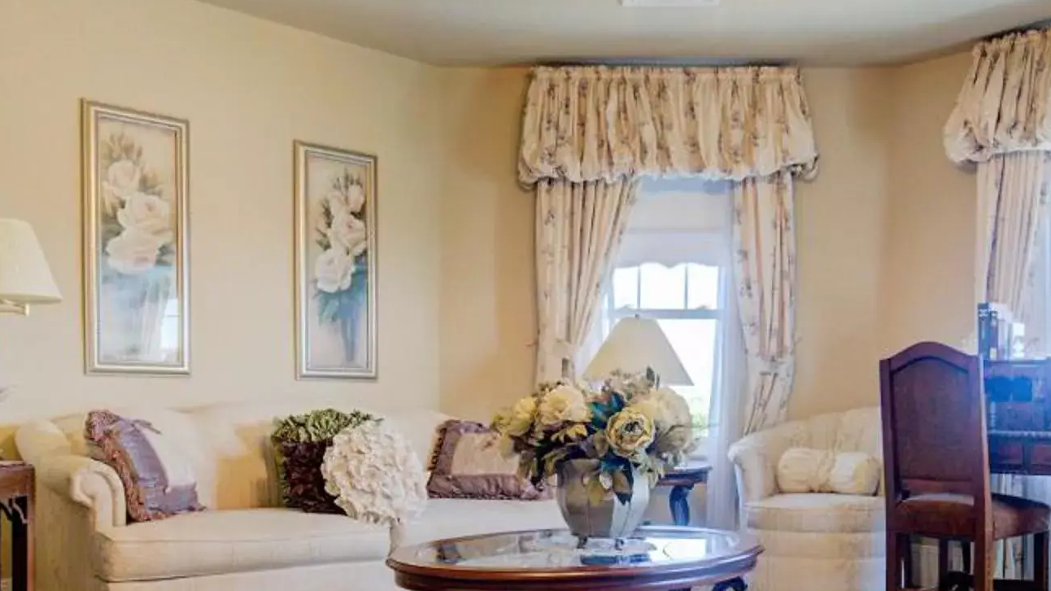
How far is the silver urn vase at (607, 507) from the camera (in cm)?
324.6
